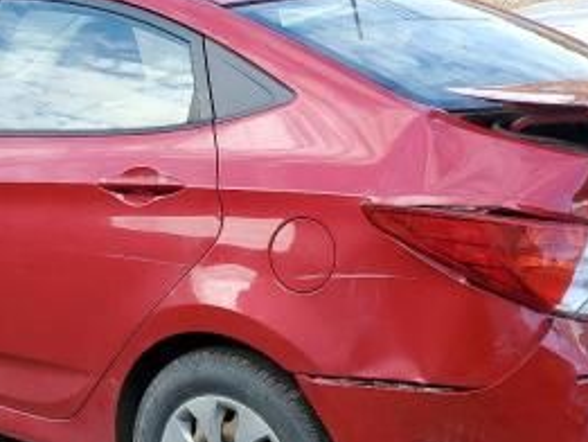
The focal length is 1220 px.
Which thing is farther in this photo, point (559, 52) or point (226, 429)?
point (559, 52)

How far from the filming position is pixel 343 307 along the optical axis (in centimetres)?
279

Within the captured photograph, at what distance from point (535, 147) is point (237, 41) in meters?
0.84

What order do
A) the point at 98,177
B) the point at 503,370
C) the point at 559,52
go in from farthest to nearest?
the point at 559,52 > the point at 98,177 > the point at 503,370

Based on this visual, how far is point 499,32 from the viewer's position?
12.5 ft

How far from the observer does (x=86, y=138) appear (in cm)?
331

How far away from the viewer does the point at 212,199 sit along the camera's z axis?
118 inches

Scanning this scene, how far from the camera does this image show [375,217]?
9.07 ft

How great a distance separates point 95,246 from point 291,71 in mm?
692

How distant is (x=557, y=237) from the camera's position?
267cm

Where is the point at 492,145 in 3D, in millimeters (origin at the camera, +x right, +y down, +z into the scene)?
(437, -166, 2774)

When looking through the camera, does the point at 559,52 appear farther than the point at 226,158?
Yes

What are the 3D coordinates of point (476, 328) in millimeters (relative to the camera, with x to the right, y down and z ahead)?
(390, 231, 2672)

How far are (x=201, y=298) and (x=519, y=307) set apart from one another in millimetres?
773

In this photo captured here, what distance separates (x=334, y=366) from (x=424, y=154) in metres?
0.52

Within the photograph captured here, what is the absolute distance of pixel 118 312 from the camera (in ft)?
10.4

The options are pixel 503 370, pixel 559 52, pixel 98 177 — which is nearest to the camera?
pixel 503 370

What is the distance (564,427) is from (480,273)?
14.6 inches

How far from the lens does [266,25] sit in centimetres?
324

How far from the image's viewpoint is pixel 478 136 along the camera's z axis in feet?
9.17

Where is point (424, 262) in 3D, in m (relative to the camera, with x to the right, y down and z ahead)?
(0.28, 0.09, 2.72)

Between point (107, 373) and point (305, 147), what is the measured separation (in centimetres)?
86
